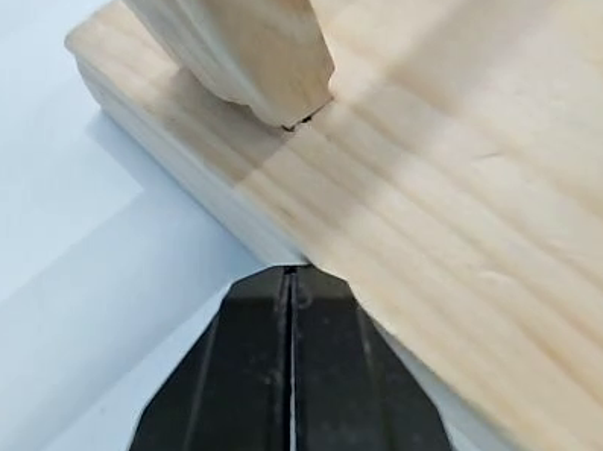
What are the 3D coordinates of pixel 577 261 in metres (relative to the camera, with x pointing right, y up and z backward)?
(0.051, -0.007, -0.087)

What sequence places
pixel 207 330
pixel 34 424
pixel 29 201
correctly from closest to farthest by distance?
pixel 207 330 < pixel 34 424 < pixel 29 201

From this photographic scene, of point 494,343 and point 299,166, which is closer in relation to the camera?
point 494,343

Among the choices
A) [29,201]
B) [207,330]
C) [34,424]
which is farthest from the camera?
[29,201]

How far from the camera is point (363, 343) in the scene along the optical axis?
0.07m

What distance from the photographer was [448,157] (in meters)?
0.10

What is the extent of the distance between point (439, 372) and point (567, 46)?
8.0 centimetres

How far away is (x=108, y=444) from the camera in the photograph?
9.6 centimetres

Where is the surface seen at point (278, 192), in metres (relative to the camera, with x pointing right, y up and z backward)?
(-0.005, 0.007, -0.100)

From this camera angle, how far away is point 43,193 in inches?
5.08

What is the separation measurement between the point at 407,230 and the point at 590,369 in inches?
1.51

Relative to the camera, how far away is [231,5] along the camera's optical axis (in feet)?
0.26

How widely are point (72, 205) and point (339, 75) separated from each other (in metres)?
0.08

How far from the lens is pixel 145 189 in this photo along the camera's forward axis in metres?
0.13

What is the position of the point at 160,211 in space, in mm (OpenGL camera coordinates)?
(-38, 4, -122)

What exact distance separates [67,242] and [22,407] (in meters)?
0.04

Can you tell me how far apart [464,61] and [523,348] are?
0.07m

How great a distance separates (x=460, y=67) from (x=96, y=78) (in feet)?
0.31

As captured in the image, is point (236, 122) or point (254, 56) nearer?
point (254, 56)

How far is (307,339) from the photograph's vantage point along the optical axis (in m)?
0.07

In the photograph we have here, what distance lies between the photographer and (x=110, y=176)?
129mm

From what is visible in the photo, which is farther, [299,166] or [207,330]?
[299,166]

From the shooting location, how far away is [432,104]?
10.5 cm
